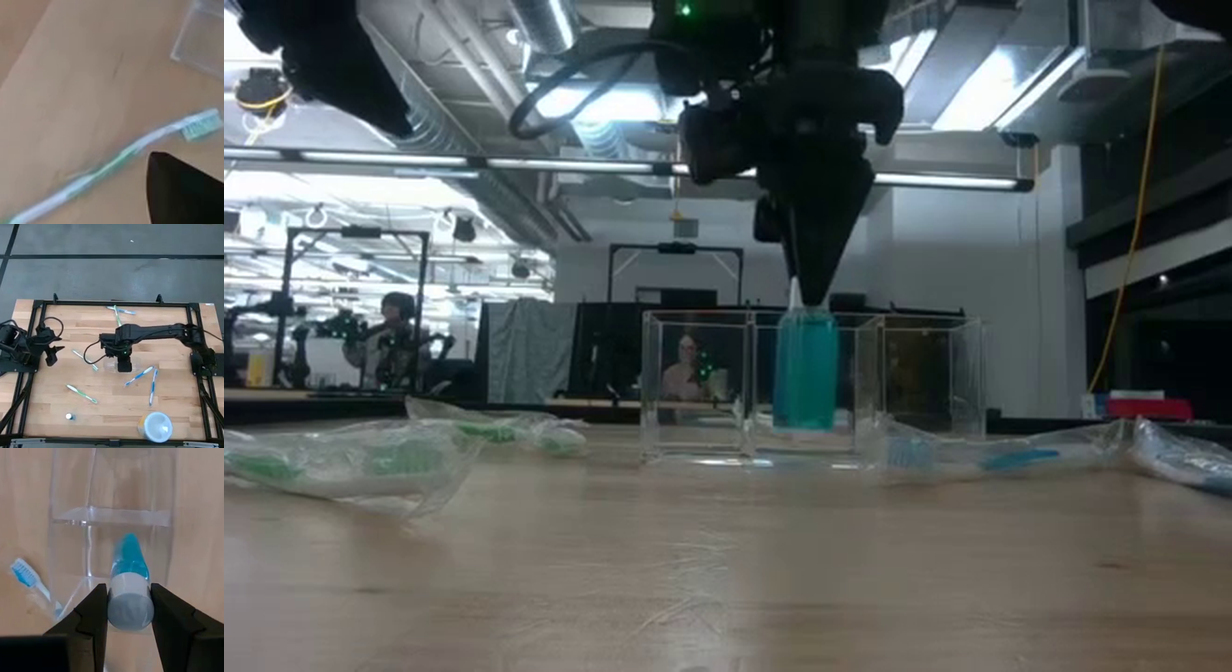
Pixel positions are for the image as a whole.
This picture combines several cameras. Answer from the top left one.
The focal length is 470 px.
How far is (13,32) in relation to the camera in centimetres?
37.0

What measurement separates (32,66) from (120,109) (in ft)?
0.25

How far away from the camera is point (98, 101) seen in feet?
1.16

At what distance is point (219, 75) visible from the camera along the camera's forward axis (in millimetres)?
377

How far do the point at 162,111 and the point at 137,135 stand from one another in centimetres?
2.8

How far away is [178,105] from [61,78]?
0.296ft

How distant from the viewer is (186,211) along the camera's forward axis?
0.293ft

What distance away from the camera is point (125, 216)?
1.051ft

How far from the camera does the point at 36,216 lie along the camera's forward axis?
0.31 metres

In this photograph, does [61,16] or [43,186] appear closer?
[43,186]

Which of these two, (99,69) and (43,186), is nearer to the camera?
(43,186)

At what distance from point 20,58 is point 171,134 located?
0.13m

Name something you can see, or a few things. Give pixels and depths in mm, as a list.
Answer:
- green toothbrush (104, 173): 327 mm

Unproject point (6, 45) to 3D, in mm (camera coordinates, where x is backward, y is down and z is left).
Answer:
(-364, -54, 85)

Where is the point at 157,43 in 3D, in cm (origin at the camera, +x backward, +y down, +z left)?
(-38.2, -5.5, -3.4)

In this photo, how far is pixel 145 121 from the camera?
352 millimetres

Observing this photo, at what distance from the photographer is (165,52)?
380 millimetres
